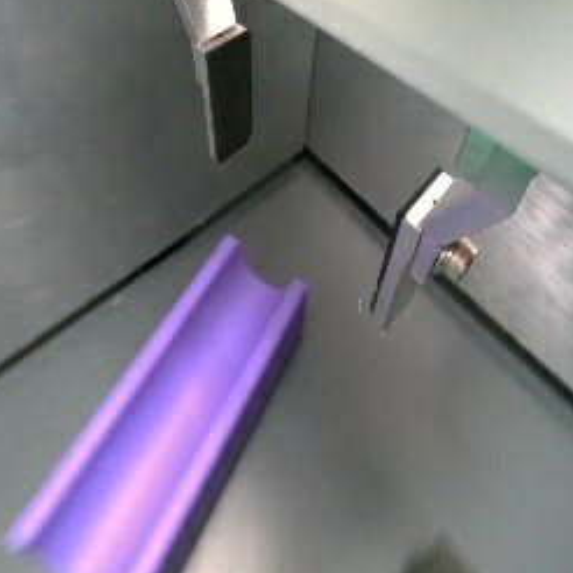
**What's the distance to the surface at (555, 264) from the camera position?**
222 mm

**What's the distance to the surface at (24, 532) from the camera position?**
143 mm

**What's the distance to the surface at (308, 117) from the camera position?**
312 mm

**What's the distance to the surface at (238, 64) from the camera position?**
154 mm

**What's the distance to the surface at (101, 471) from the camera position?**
166 mm

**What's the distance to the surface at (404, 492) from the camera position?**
193 mm

